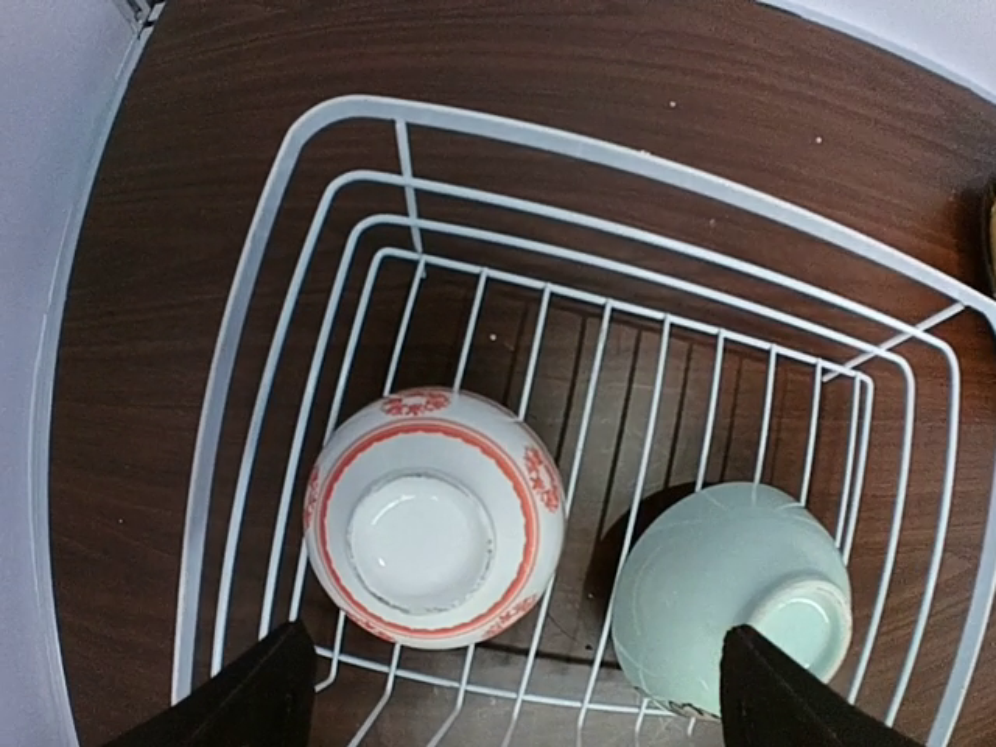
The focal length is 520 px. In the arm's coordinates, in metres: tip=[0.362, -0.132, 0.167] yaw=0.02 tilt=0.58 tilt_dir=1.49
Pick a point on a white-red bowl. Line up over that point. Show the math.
White-red bowl: pixel (433, 519)
Going straight down, the gripper lands at: (500, 579)
Offset right in the picture ≈ -0.022 m
Offset up in the picture ≈ 0.022 m
Picture right, in the arm's axes = (cos(yaw), sin(yaw)) = (cos(0.02), sin(0.02)) = (1.000, 0.020)
Picture up, in the arm's axes = (-sin(yaw), cos(yaw)) = (-0.020, 1.000)
Move = offset right · picture right + offset up · picture up = -0.022 · (1.000, 0.020) + 0.022 · (-0.020, 1.000) = (-0.022, 0.022) m
Goal = tip + move = (0.362, -0.132) + (-0.022, 0.022) = (0.340, -0.110) m
Length of the move = √((-0.022)² + 0.022²) = 0.031 m
Lined up before the move (within 0.02 m)? 0.031 ≥ 0.02, so no
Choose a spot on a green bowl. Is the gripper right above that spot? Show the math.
Green bowl: pixel (730, 595)
Going straight down, the gripper lands at: (500, 579)
Offset right in the picture ≈ 0.086 m
Offset up in the picture ≈ -0.011 m
Picture right, in the arm's axes = (cos(yaw), sin(yaw)) = (cos(0.02), sin(0.02)) = (1.000, 0.020)
Picture up, in the arm's axes = (-sin(yaw), cos(yaw)) = (-0.020, 1.000)
Move = offset right · picture right + offset up · picture up = 0.086 · (1.000, 0.020) + (-0.011) · (-0.020, 1.000) = (0.086, -0.009) m
Goal = tip + move = (0.362, -0.132) + (0.086, -0.009) = (0.448, -0.141) m
Length of the move = √(0.086² + (-0.009)²) = 0.086 m
Lined up (within 0.02 m)? 0.086 ≥ 0.02, so no
